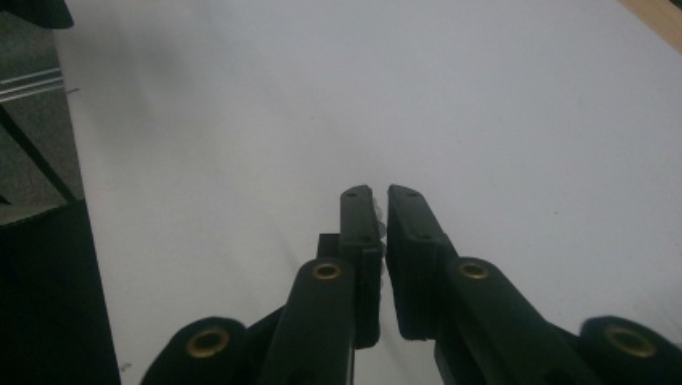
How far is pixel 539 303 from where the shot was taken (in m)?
0.213

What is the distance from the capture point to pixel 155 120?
24.8cm

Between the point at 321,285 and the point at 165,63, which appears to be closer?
the point at 321,285

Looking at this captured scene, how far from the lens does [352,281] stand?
66mm

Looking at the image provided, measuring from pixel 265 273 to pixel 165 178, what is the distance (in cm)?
9.3

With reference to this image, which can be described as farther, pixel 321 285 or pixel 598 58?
pixel 598 58

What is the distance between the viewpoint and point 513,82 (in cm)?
29.3

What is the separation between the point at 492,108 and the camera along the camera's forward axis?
27.9 cm

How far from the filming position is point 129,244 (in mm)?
208

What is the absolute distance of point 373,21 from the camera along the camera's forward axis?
313 mm

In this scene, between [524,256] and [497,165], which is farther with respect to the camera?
[497,165]

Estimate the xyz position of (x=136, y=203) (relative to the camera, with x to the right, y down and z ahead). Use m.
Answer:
(-0.129, 0.007, 0.220)

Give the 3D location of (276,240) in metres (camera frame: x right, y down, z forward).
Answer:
(-0.040, 0.030, 0.217)

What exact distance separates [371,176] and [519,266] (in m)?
0.112

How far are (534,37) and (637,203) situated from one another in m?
0.171

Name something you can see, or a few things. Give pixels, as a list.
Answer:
- white beads [379, 218]

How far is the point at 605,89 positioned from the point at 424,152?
181mm

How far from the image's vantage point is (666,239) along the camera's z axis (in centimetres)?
23.9
